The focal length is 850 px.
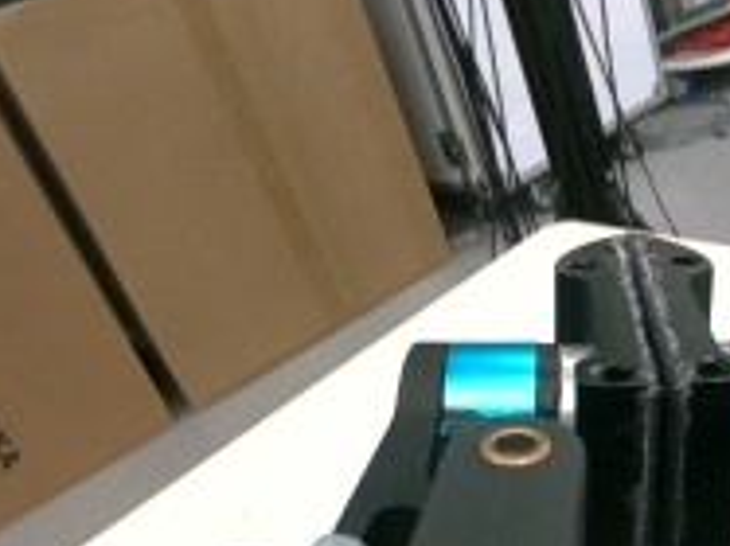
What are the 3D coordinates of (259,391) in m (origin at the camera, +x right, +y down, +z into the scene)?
(-0.218, 0.262, 1.950)

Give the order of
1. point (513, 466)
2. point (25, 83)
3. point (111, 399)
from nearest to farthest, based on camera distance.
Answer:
point (513, 466)
point (25, 83)
point (111, 399)

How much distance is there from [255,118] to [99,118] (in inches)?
11.78

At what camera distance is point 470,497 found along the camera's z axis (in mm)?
62

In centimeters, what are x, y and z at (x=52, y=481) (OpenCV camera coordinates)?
(-61.1, 42.2, 186.5)

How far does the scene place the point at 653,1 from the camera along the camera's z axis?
2.737 meters

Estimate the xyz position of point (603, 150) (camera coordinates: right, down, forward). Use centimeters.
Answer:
(40.1, -20.8, 138.5)

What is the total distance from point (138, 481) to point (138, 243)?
1.567 feet

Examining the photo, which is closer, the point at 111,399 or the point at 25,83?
the point at 25,83

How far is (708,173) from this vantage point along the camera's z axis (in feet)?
6.886

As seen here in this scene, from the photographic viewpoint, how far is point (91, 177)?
175.4 centimetres

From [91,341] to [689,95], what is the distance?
75.61 inches

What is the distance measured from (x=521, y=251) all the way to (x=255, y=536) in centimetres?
29.4

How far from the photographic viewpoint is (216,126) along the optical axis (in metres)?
1.836

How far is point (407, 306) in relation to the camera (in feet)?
6.758

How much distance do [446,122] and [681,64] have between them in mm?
942

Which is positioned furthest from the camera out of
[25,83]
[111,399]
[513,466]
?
[111,399]

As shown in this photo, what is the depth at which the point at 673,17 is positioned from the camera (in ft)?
8.935

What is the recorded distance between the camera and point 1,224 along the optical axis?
1.722 meters

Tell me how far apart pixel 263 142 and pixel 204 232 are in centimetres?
22.5

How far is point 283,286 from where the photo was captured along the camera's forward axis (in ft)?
6.457

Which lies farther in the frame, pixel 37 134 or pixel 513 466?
pixel 37 134
